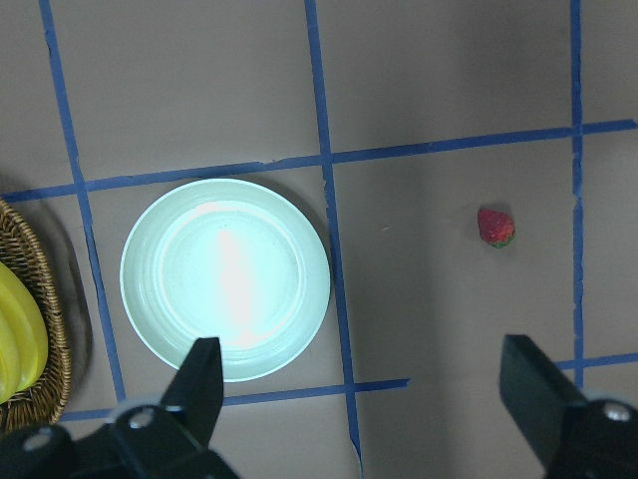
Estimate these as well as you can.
Q: Is the gripper to the left of the small red green-capped strawberry @ 496,232 in the image? Answer yes or no.
A: yes
Q: remaining TCP advance to the small red green-capped strawberry @ 496,232? (Unit: inches) Spell it out.
A: eleven inches
